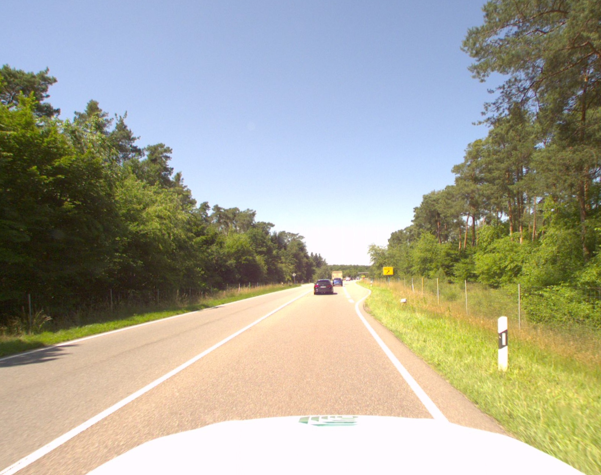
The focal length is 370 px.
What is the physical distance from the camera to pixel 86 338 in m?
10.2

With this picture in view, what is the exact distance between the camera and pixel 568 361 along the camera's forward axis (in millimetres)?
5888

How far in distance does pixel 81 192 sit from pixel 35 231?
8.40 ft

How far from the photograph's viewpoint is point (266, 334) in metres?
10.1

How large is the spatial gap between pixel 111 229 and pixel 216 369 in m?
15.5

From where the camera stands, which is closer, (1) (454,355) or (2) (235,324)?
(1) (454,355)

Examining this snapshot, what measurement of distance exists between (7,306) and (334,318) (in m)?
13.3

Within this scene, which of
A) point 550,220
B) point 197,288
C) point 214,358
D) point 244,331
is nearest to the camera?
point 214,358

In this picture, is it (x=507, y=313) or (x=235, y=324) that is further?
(x=507, y=313)

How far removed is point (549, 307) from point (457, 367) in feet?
33.6

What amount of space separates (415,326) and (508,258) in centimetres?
2830

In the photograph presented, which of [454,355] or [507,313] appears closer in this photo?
[454,355]

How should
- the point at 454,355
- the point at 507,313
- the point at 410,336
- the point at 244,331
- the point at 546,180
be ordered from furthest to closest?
the point at 507,313 → the point at 546,180 → the point at 244,331 → the point at 410,336 → the point at 454,355

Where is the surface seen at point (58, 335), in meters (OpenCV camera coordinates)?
(-6.52, 2.67, 10.23)

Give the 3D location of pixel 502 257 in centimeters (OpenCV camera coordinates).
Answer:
(2003, 201, 3513)

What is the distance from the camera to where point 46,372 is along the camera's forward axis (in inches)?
250

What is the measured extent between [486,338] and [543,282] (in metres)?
15.3

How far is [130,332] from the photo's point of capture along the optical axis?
11113mm

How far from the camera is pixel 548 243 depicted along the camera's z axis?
24.6 m

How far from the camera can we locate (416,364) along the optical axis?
6.20 m

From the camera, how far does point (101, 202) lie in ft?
60.9

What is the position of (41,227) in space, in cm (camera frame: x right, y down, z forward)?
(-1062, -31, 1608)

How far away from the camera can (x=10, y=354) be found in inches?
320
